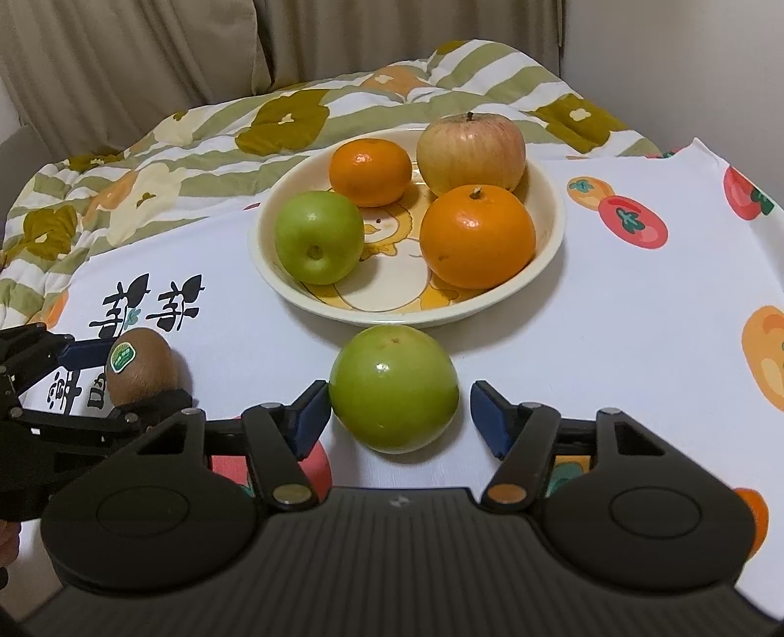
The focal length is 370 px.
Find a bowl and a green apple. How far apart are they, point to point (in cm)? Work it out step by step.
Bowl: at (393, 286), depth ~ 21.3 cm
Green apple: at (393, 381), depth ~ 11.7 cm
Difference in the image plane ~ 3.5 cm
Depth difference = 21.3 - 11.7 = 9.6 cm
Straight-line distance = sqrt(difference in the image plane**2 + depth difference**2) = sqrt(3.5**2 + 9.6**2) = 10.2 cm
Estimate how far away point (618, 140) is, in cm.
56.6
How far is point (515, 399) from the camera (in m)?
0.167
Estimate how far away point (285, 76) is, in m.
1.003
